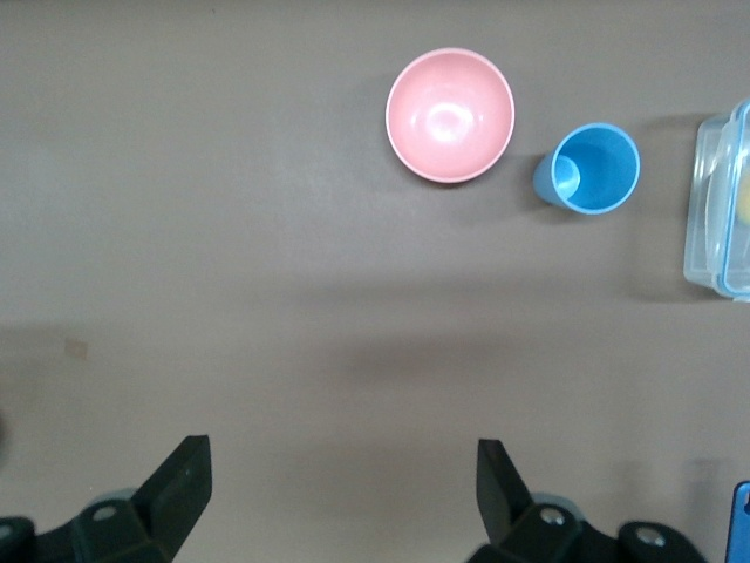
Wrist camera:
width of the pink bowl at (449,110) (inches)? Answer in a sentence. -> Side to side, the width of the pink bowl at (449,110) is about 5.3 in.
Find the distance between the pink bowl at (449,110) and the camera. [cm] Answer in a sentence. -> In this image, the depth of the pink bowl at (449,110) is roughly 51.0 cm.
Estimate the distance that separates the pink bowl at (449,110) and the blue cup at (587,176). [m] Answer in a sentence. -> The Euclidean distance from the pink bowl at (449,110) to the blue cup at (587,176) measures 0.173 m.
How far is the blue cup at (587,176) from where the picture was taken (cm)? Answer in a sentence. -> The depth of the blue cup at (587,176) is 51.0 cm.
